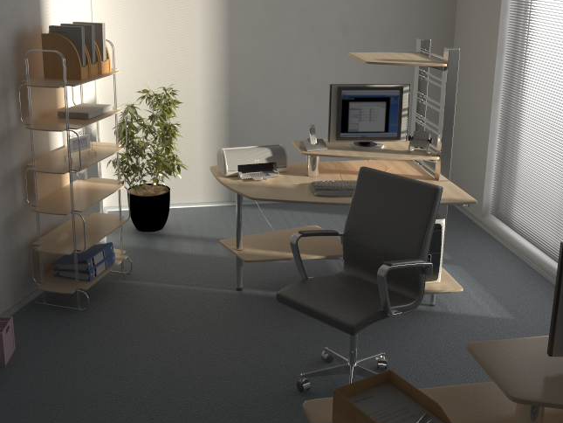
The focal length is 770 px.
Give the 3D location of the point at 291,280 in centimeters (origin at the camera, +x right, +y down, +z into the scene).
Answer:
(7, 46, 520)

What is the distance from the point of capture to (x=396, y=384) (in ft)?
8.19

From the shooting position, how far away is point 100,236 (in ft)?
15.9

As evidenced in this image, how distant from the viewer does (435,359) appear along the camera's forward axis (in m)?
4.26

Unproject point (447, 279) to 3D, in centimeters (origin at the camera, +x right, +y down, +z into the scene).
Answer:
(105, 43, 493)

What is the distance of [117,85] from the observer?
6.15m

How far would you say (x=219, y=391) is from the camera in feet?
12.9

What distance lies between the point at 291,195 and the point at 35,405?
70.6 inches

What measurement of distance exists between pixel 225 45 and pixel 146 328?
8.66 feet

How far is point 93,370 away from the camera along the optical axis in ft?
13.4

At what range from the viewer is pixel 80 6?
16.6 feet

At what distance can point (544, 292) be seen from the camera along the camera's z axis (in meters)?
5.10

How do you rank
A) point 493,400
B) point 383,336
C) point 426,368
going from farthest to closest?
point 383,336 → point 426,368 → point 493,400

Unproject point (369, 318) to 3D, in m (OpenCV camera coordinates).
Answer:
(0.40, 0.48, 3.55)

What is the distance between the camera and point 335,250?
497cm

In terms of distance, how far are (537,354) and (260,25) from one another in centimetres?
428

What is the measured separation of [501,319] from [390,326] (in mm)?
694

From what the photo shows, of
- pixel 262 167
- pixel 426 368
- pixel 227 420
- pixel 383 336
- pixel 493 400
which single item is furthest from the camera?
pixel 262 167

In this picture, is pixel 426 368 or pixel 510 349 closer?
pixel 510 349

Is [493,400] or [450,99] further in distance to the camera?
[450,99]

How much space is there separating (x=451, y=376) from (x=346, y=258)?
0.82 metres

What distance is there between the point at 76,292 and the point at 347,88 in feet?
7.08
